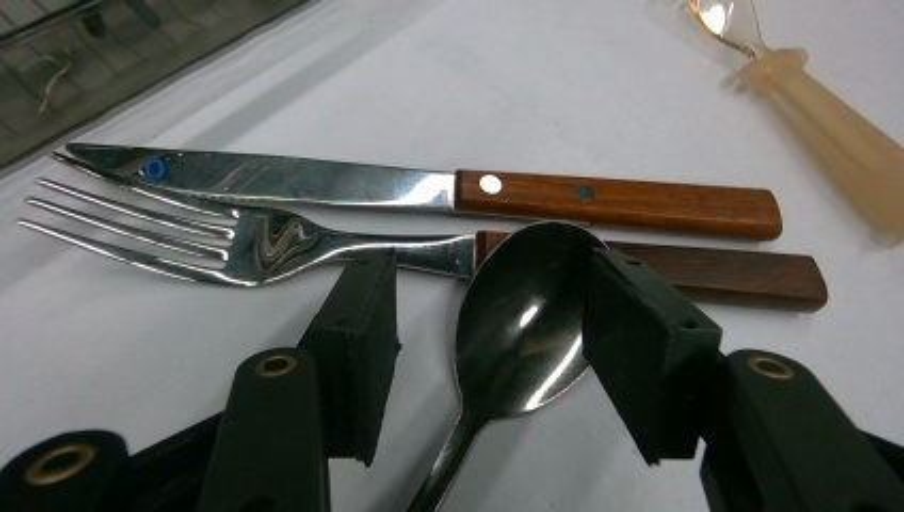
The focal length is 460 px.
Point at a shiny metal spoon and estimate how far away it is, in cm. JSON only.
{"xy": [519, 361], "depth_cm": 10.1}
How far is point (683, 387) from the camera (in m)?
0.068
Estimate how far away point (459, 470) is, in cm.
10.7
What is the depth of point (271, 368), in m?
0.066
